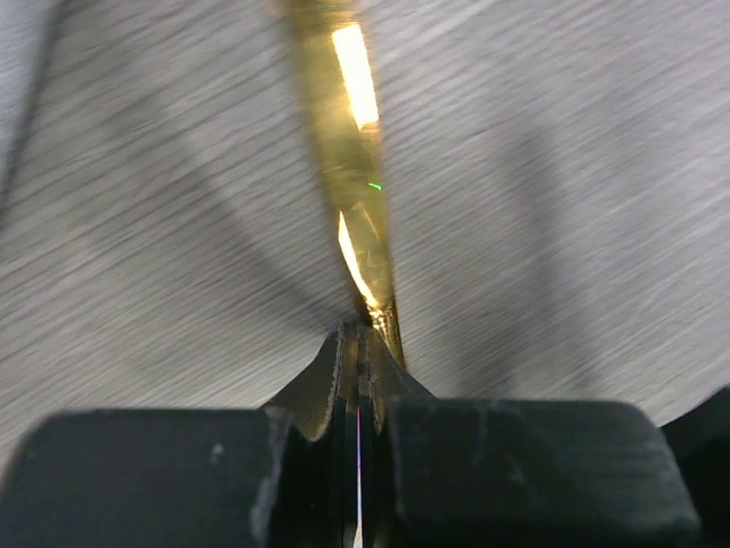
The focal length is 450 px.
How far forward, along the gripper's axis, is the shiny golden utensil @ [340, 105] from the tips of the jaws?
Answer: Roughly 32 millimeters
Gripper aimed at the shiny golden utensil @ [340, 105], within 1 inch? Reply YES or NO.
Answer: NO
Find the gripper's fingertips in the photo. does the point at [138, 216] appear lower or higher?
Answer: Higher
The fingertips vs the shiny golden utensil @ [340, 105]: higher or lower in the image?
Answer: Lower
